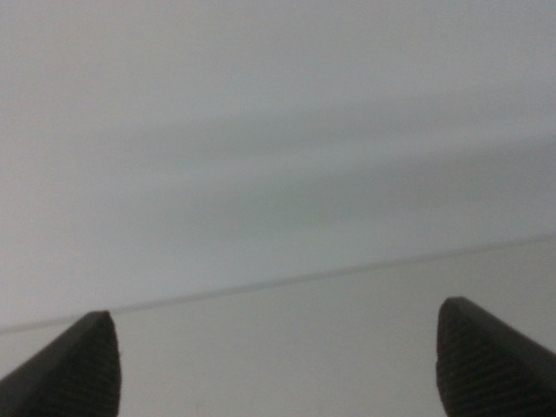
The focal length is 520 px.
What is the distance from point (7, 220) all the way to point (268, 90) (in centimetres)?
28.2

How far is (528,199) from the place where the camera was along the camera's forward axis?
648 mm

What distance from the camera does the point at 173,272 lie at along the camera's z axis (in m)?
0.571

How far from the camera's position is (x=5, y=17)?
44.5cm

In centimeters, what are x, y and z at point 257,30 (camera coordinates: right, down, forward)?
(-1.9, -16.7, 49.4)

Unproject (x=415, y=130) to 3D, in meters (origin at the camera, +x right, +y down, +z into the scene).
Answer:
(0.148, -0.084, 0.567)

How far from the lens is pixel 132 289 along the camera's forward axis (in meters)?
0.566

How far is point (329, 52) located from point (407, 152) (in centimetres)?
14.1

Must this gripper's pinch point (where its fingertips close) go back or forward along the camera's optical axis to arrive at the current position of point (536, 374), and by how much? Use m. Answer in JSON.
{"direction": "back", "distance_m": 0.034}

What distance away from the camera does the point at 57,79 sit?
1.550 feet

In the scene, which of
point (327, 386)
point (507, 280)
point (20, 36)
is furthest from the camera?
point (507, 280)

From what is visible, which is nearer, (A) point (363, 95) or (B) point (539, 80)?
(A) point (363, 95)

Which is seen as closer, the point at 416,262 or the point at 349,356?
the point at 349,356

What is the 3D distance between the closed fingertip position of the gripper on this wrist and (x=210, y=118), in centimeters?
41.7

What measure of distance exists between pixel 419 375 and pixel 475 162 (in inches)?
9.72

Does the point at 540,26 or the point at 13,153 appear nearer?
the point at 13,153

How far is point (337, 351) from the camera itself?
545 millimetres

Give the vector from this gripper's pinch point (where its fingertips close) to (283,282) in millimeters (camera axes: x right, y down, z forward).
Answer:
(4, 55, 482)

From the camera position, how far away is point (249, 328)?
0.560 m

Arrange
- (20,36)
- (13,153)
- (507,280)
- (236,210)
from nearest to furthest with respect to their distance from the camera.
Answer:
(20,36), (13,153), (236,210), (507,280)

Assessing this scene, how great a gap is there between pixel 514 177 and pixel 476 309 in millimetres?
572

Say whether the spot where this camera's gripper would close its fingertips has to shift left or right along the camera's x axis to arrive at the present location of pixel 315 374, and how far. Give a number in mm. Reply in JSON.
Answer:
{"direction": "right", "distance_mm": 35}

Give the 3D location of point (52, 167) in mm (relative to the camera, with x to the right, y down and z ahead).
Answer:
(-213, -39, 496)

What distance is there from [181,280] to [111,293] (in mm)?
74

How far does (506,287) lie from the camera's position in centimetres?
60.5

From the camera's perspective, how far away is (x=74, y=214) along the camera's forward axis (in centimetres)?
51.7

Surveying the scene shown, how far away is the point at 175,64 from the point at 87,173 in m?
0.134
